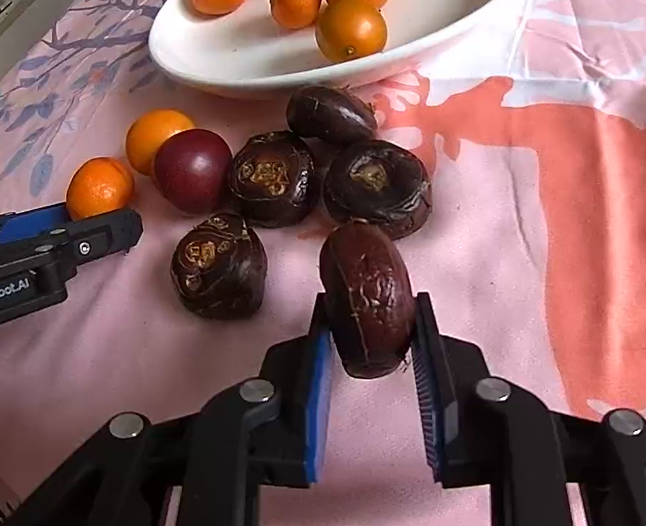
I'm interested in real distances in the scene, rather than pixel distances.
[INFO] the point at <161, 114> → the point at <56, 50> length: 37.8cm
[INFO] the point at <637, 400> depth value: 10.9cm
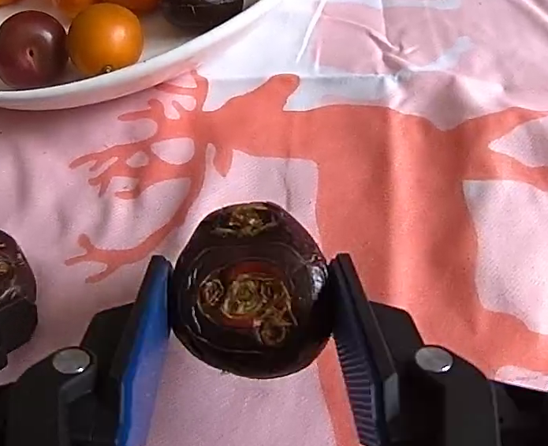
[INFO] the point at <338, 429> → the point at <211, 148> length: 11.8cm
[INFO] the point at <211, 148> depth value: 19.5cm
